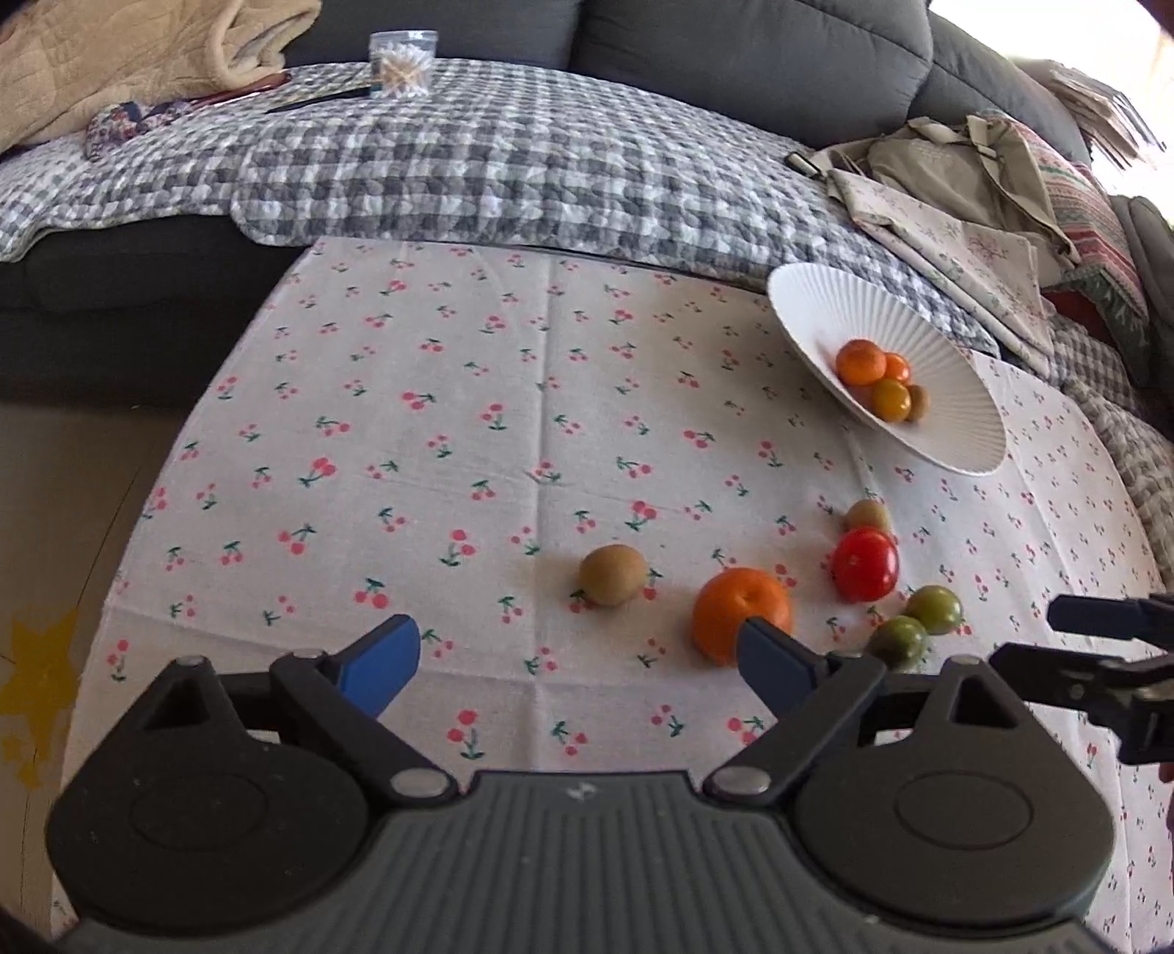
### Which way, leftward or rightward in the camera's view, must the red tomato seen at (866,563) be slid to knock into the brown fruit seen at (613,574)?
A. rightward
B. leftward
B.

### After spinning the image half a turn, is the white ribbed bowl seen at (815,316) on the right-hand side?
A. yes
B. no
B.

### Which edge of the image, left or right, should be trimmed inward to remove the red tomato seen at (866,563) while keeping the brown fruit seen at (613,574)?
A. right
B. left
A.

